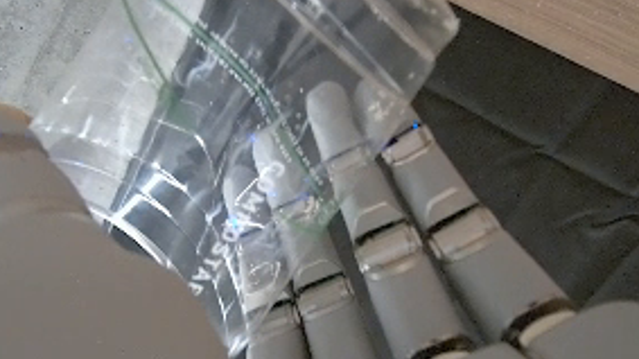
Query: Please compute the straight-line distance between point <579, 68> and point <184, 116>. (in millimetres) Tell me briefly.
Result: The direct distance between point <579, 68> and point <184, 116> works out to 535 mm.
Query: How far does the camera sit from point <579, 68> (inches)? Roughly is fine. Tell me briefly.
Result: From where the picture was taken, point <579, 68> is about 22 in away.
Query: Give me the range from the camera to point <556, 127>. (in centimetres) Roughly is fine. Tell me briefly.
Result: From where the picture was taken, point <556, 127> is about 55 cm away.
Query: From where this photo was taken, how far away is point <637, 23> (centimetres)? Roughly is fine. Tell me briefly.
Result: The distance between the lens and point <637, 23> is 41 cm.
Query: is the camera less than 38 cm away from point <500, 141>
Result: no
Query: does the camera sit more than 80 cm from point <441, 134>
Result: no
